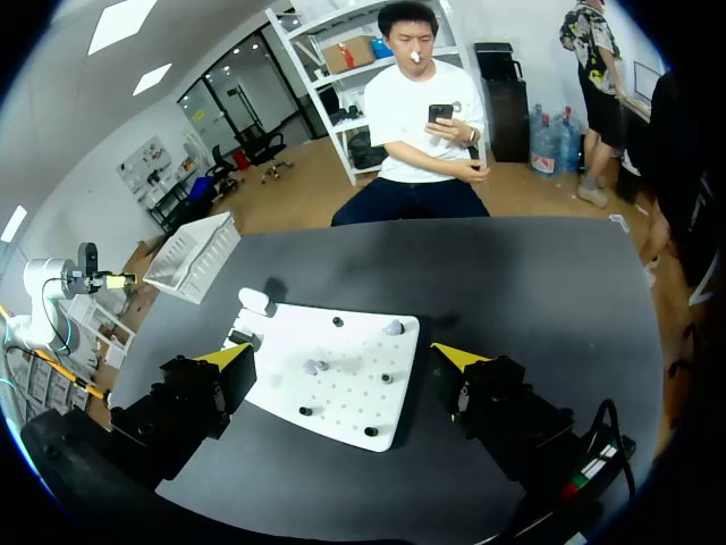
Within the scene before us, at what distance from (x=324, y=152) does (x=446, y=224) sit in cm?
307.2

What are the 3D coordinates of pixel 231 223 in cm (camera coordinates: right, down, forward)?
(-30.1, -10.7, 55.8)

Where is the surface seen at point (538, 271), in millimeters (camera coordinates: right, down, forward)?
(246, 9, 243)

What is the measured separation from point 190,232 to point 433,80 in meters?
1.012

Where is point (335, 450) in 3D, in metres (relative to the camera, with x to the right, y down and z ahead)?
(-0.016, 0.200, 0.202)

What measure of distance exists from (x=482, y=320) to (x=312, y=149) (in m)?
3.666

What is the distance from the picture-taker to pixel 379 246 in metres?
0.381

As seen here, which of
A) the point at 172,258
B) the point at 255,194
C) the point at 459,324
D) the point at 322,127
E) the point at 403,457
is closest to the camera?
the point at 403,457

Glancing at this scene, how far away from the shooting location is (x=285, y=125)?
4138 mm

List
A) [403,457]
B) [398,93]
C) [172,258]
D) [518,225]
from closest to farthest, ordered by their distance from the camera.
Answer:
[403,457] < [518,225] < [172,258] < [398,93]

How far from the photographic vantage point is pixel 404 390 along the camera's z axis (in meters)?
0.220

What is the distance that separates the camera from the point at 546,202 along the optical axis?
3.782 ft

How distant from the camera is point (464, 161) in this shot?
750 millimetres

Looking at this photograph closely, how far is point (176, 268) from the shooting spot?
2.186ft

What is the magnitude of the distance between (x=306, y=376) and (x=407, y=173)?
0.860m

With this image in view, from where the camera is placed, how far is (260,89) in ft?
11.805

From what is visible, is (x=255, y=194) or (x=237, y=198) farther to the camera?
(x=237, y=198)

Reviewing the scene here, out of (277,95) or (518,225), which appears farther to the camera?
(277,95)

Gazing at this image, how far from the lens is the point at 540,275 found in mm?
239

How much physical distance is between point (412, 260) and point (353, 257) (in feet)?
0.321

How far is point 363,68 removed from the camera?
1.197m

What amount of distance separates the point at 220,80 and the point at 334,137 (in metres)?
3.627

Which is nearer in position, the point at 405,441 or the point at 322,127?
the point at 405,441
